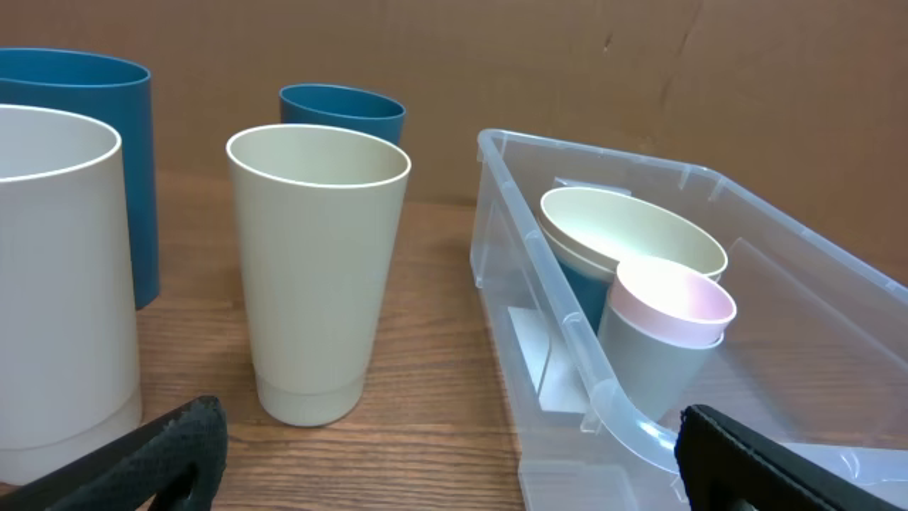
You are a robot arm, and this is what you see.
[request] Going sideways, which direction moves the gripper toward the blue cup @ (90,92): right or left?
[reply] Left
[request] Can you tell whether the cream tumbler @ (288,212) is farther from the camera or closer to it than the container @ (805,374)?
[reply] Closer
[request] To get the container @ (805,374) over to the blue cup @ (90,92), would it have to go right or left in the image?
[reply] Left
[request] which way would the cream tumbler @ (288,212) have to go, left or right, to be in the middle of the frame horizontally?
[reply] Right
